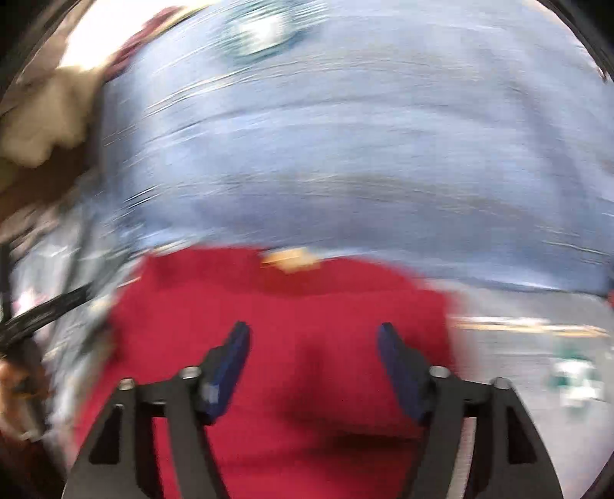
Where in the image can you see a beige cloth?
(46,115)

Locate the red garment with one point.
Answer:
(292, 346)

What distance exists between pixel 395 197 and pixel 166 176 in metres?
0.355

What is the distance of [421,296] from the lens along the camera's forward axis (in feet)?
0.632

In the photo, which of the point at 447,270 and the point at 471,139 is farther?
the point at 447,270

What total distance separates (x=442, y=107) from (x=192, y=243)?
0.408 meters

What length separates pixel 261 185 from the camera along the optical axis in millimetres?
297

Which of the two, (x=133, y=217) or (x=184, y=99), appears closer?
(x=184, y=99)

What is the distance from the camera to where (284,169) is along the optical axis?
0.281 m

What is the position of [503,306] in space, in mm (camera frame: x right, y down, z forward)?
(219, 61, 186)

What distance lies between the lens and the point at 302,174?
0.911ft

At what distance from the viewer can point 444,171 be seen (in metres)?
0.222

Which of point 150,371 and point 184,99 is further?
point 184,99

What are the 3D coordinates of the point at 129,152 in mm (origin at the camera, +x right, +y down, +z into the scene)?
(-371, -206, 338)

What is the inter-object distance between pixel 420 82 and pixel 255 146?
0.224 m

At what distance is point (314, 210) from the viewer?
29.3 cm

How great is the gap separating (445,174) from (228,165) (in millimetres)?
282

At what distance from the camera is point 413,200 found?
248 mm

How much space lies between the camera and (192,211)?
1.112 ft
